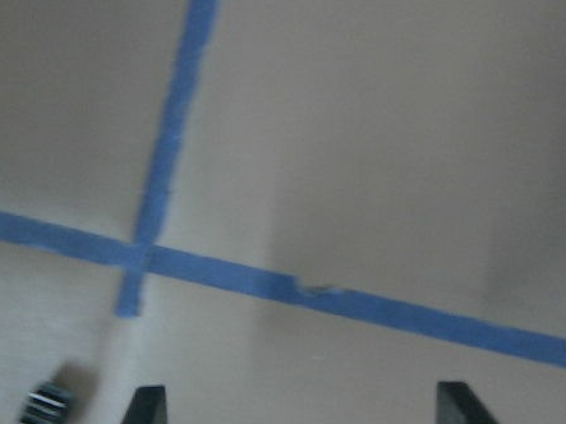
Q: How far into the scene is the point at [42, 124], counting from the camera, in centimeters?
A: Somewhere near 19.9 cm.
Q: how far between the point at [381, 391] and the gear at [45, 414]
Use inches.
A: They're about 4.6 in apart.
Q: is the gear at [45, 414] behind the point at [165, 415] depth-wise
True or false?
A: true
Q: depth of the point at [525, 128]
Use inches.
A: The depth is 8.0 in.
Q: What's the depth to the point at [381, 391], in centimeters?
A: 21.3 cm.
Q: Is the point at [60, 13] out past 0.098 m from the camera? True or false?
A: true
